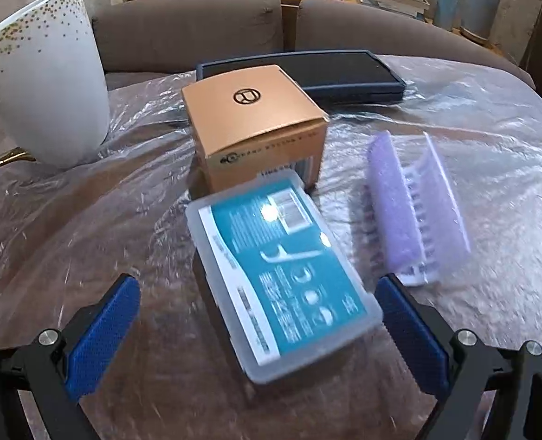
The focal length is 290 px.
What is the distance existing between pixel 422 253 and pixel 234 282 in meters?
0.072

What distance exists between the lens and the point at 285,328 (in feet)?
0.310

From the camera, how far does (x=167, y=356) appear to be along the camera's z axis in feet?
0.357

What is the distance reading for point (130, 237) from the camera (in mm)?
138

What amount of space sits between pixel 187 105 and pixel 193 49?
1.053 meters

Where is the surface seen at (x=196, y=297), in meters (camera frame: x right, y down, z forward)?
(-0.033, 0.035, 0.123)

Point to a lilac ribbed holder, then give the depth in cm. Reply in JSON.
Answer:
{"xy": [412, 204], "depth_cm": 10.9}

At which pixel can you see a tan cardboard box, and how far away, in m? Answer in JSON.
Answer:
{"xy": [259, 125], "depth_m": 0.115}

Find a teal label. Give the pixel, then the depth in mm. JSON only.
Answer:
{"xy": [282, 269], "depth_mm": 105}

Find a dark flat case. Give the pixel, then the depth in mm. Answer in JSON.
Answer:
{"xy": [305, 76], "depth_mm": 187}

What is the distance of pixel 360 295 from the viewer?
10.0 centimetres

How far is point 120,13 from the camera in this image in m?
0.891

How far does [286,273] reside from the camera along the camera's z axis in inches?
4.12

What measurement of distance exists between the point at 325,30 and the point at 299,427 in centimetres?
101.5

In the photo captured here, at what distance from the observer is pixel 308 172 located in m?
0.141

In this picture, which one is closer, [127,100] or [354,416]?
[354,416]

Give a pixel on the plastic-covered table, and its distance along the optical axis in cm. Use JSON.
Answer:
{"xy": [119, 408], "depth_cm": 9.4}

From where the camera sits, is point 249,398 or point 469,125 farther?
point 469,125

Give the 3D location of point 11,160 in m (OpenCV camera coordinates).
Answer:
(-0.168, -0.035, 0.125)

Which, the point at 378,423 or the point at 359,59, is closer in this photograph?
the point at 378,423

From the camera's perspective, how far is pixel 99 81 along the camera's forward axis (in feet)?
0.477

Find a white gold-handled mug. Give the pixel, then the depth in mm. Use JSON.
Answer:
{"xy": [36, 79], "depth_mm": 97}

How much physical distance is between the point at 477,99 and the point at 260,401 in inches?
12.01
